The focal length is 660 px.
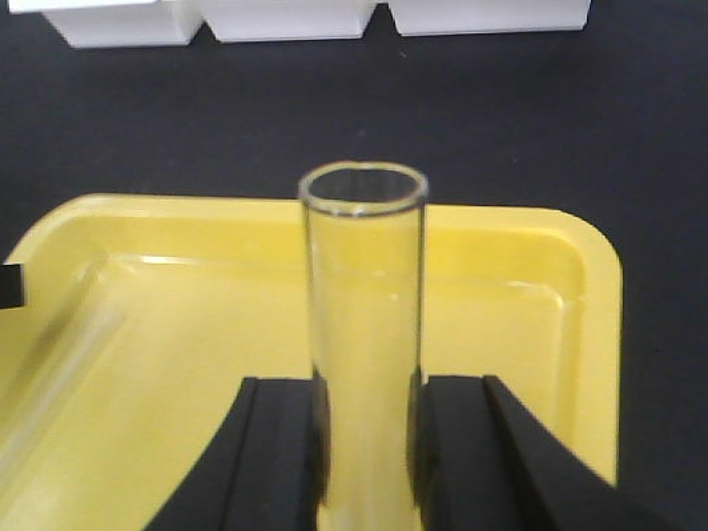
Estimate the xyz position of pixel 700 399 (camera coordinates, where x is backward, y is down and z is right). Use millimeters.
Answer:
(-258, 53, 136)

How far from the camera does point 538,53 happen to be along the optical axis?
41.9 centimetres

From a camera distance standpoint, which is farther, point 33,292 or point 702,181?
point 33,292

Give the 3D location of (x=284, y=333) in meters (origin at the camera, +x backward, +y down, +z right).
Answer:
(-0.338, 0.035, -0.036)

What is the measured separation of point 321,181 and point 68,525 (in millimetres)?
269

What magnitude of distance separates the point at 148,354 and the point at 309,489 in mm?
288

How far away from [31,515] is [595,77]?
0.382 meters

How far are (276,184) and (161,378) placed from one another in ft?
0.455

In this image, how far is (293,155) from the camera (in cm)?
42.6

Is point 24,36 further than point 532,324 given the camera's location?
Yes

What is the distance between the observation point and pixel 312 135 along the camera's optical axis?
434 mm

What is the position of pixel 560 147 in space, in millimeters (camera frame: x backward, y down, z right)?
(-363, -66, 115)

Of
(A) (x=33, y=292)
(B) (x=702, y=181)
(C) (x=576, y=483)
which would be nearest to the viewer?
(C) (x=576, y=483)

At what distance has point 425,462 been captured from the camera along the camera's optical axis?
0.325 feet

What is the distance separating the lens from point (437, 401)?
0.107 metres

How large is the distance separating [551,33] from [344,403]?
1.279ft

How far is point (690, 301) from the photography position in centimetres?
28.5

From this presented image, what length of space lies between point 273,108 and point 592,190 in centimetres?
23.2

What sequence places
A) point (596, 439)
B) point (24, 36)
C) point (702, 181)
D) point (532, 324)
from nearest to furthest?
point (596, 439), point (532, 324), point (702, 181), point (24, 36)

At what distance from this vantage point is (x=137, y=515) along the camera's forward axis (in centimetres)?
30.0

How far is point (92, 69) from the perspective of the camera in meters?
0.576

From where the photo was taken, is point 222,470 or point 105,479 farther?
point 105,479

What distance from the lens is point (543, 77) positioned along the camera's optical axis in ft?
1.323
